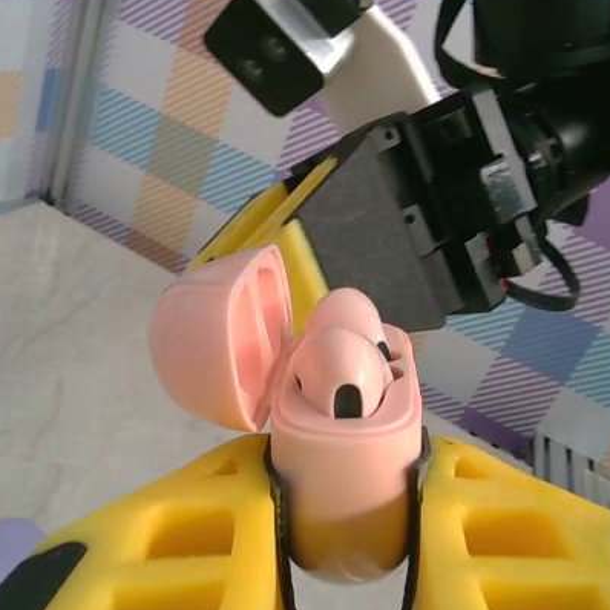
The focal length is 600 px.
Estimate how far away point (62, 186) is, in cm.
84.2
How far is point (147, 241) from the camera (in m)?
0.860
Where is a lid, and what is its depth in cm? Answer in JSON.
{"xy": [223, 321], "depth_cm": 8.0}
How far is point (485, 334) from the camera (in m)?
0.748
